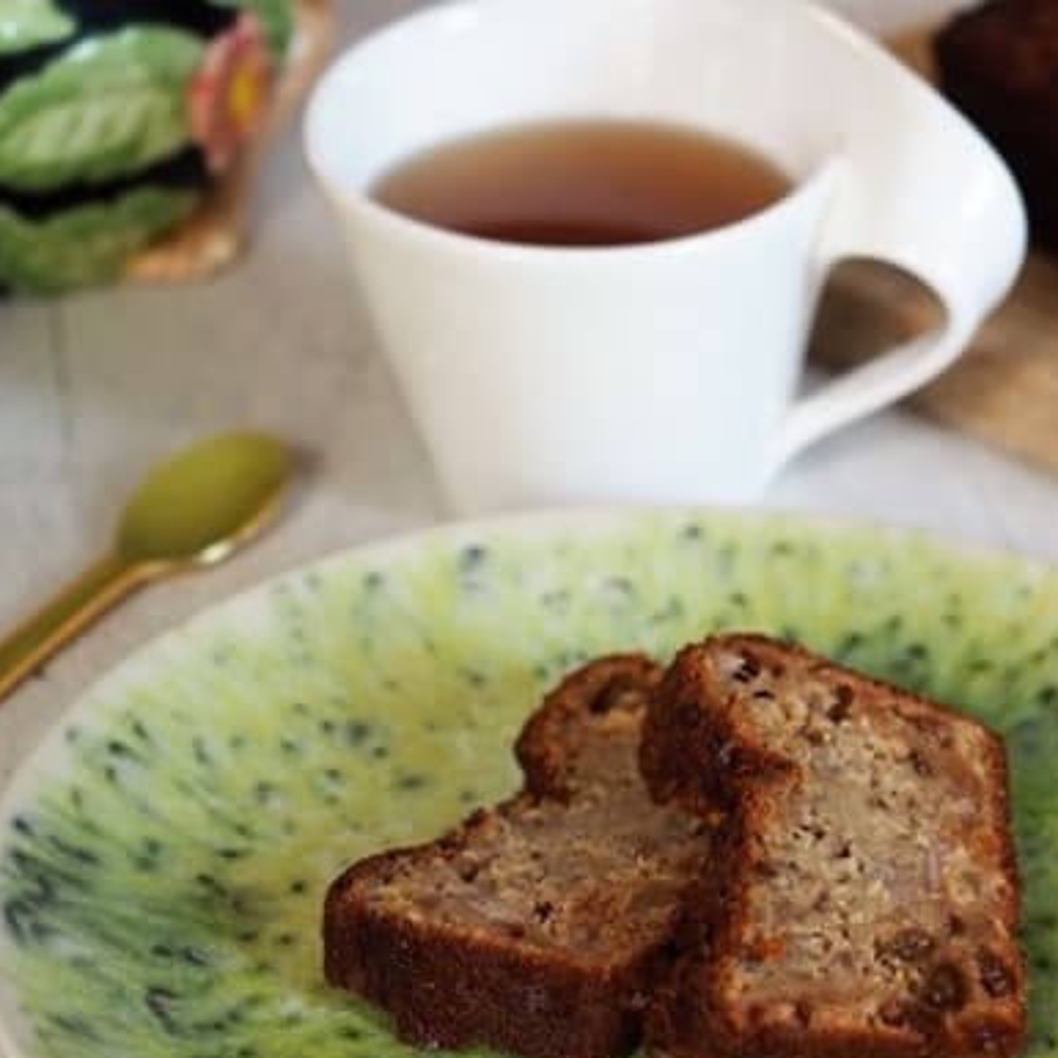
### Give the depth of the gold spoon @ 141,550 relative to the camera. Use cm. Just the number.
72.5

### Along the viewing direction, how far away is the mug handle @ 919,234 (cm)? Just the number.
70.6

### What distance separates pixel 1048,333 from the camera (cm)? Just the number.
76.1

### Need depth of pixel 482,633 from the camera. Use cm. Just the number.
68.4

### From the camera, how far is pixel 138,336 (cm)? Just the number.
79.8

